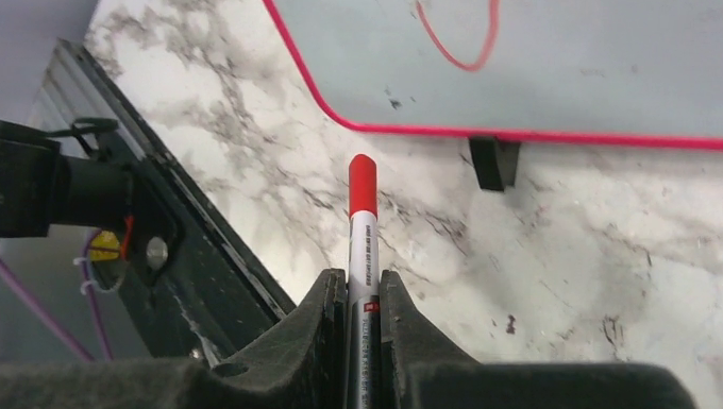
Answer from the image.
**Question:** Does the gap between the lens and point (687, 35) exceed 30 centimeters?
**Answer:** no

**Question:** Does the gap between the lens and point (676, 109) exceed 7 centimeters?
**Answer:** yes

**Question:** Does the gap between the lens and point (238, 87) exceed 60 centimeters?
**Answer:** no

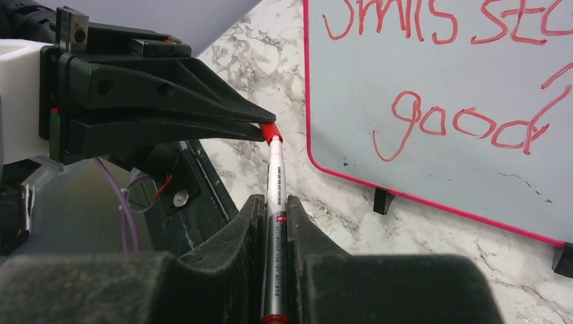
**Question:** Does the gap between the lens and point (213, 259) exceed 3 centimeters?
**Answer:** yes

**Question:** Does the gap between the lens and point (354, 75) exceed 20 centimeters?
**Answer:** yes

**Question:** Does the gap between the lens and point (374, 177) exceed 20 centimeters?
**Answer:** yes

